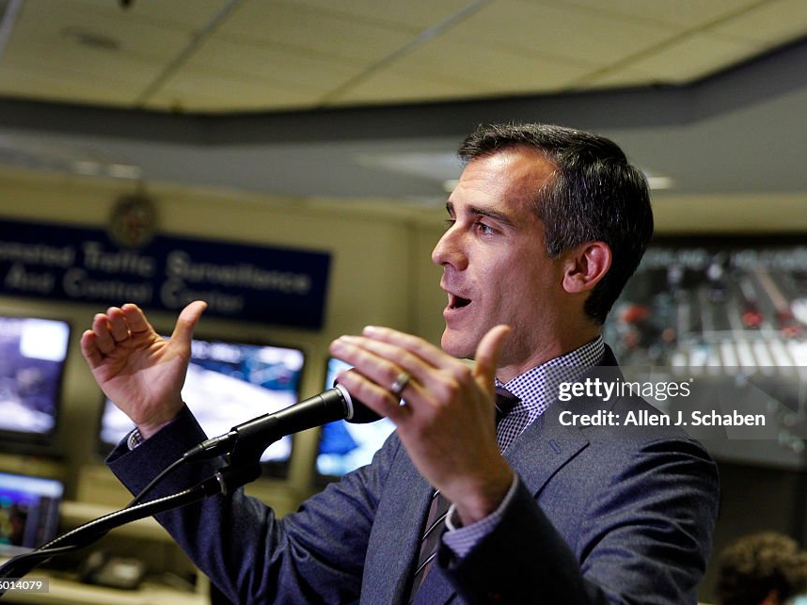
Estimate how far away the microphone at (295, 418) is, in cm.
111.1
